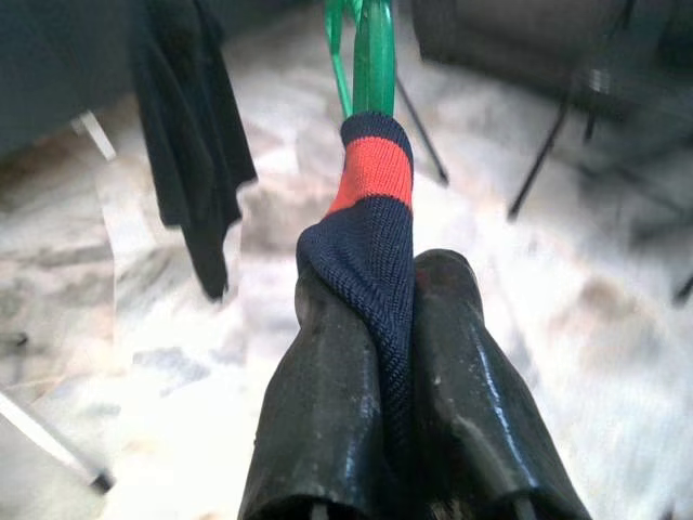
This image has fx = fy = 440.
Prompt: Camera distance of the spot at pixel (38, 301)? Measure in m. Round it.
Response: 1.09 metres.

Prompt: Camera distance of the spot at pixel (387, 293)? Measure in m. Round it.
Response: 0.07 metres.

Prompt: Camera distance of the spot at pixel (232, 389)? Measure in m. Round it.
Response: 0.90 metres.

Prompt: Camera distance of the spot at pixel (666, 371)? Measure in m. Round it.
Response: 0.86 metres.

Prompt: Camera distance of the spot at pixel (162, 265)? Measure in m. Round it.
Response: 1.12 metres.

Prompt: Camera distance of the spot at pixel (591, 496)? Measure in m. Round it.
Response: 0.74 metres.

